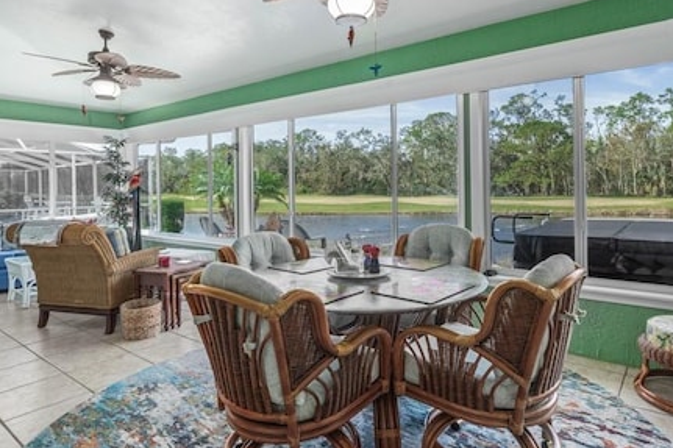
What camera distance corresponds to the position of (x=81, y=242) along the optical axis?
3994mm

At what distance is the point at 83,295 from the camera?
4.24 meters

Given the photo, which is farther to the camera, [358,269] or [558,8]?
[558,8]

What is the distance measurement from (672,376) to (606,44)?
2323mm

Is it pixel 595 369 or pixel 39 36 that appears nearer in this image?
pixel 595 369

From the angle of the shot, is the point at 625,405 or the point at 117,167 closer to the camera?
the point at 625,405

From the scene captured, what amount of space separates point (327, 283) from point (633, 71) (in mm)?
2773

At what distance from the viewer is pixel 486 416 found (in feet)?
5.83

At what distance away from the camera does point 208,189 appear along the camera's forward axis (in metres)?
6.40

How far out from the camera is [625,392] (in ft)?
8.94

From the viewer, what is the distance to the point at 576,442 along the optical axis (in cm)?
226

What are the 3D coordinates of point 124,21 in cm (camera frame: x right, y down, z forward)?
(-208, -202, 419)

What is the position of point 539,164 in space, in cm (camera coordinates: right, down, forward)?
(171, -51, 348)

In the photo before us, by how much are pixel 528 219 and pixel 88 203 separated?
7046mm

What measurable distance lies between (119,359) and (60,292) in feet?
4.04

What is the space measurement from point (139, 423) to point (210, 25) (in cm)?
338

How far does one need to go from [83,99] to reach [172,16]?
362 cm

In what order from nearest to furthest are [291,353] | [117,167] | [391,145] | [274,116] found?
[291,353], [391,145], [274,116], [117,167]

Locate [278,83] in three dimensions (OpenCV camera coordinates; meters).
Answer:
(-0.70, -1.76, 5.22)

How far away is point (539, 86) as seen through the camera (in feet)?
11.2

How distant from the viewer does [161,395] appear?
117 inches

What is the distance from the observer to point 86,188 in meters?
7.53

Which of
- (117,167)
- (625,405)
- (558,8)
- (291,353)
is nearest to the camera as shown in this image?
(291,353)
